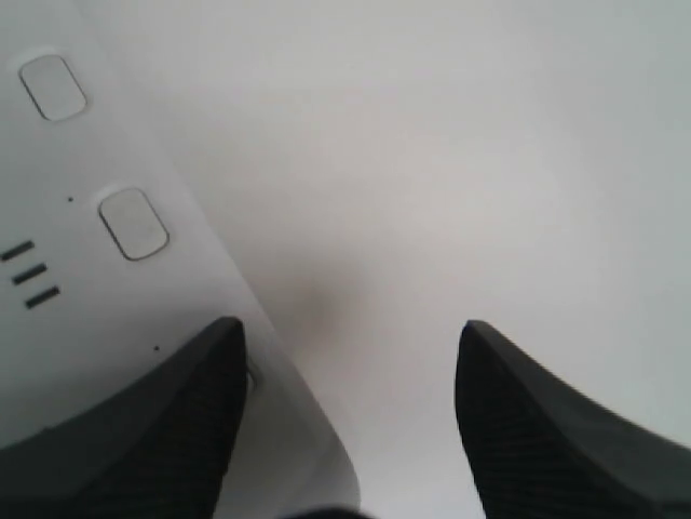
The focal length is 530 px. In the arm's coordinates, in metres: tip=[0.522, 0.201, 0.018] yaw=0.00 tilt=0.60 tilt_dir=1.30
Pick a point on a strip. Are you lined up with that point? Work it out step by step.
Strip: pixel (98, 325)
Going straight down, the gripper lands at: (326, 378)
Offset right in the image ≈ -0.055 m
Offset up in the image ≈ 0.012 m
Image right, in the arm's axes = (cos(yaw), sin(yaw)) = (cos(0.00), sin(0.00)) = (1.000, 0.000)
Image up, in the arm's axes = (-sin(yaw), cos(yaw)) = (0.000, 1.000)
Move = offset right × image right + offset up × image up = -0.055 × (1.000, 0.000) + 0.012 × (0.000, 1.000) = (-0.055, 0.012) m
Goal = tip + move = (0.522, 0.201) + (-0.055, 0.012) = (0.467, 0.213) m
Length of the move = √((-0.055)² + 0.012²) = 0.056 m
Lined up (within 0.02 m)? 0.056 ≥ 0.02, so no
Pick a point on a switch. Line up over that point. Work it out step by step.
Switch: pixel (135, 224)
Going straight down, the gripper lands at: (326, 378)
Offset right in the image ≈ -0.050 m
Offset up in the image ≈ 0.035 m
Image right, in the arm's axes = (cos(yaw), sin(yaw)) = (cos(0.00), sin(0.00)) = (1.000, 0.000)
Image up, in the arm's axes = (-sin(yaw), cos(yaw)) = (0.000, 1.000)
Move = offset right × image right + offset up × image up = -0.050 × (1.000, 0.000) + 0.035 × (0.000, 1.000) = (-0.050, 0.035) m
Goal = tip + move = (0.522, 0.201) + (-0.050, 0.035) = (0.472, 0.236) m
Length of the move = √((-0.050)² + 0.035²) = 0.061 m
Lined up before the move (within 0.02 m)? 0.061 ≥ 0.02, so no
